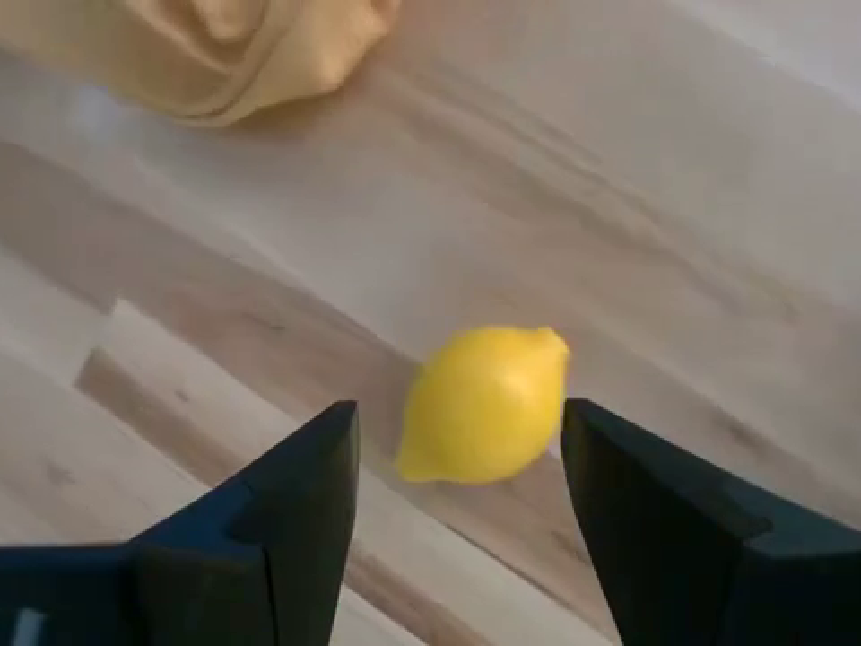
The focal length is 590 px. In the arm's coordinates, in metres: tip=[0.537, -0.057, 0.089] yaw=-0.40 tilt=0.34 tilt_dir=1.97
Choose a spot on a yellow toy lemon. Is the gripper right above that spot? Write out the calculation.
Yellow toy lemon: at (487, 393)
Going straight down, the gripper lands at: (502, 372)
Gap right in the picture ≈ -0.004 m
Gap up in the picture ≈ -0.006 m
Picture right, in the arm's axes = (cos(yaw), sin(yaw)) = (cos(-0.40), sin(-0.40)) = (0.921, -0.389)
Picture up, in the arm's axes = (-sin(yaw), cos(yaw)) = (0.389, 0.921)
Move = gap right · picture right + gap up · picture up = -0.004 · (0.921, -0.389) + (-0.006) · (0.389, 0.921) = (-0.006, -0.004) m
Goal = tip + move = (0.537, -0.057) + (-0.006, -0.004) = (0.531, -0.061) m
Length of the move = √((-0.006)² + (-0.004)²) = 0.007 m
Lined up (within 0.02 m)? 0.007 < 0.02, so yes
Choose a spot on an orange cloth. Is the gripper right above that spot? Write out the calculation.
Orange cloth: at (212, 60)
Going straight down, the gripper lands at: (502, 372)
Gap right in the picture ≈ -0.088 m
Gap up in the picture ≈ 0.090 m
Picture right, in the arm's axes = (cos(yaw), sin(yaw)) = (cos(-0.40), sin(-0.40)) = (0.921, -0.389)
Picture up, in the arm's axes = (-sin(yaw), cos(yaw)) = (0.389, 0.921)
Move = gap right · picture right + gap up · picture up = -0.088 · (0.921, -0.389) + 0.090 · (0.389, 0.921) = (-0.046, 0.117) m
Goal = tip + move = (0.537, -0.057) + (-0.046, 0.117) = (0.491, 0.060) m
Length of the move = √((-0.046)² + 0.117²) = 0.126 m
Lined up (within 0.02 m)? 0.126 ≥ 0.02, so no
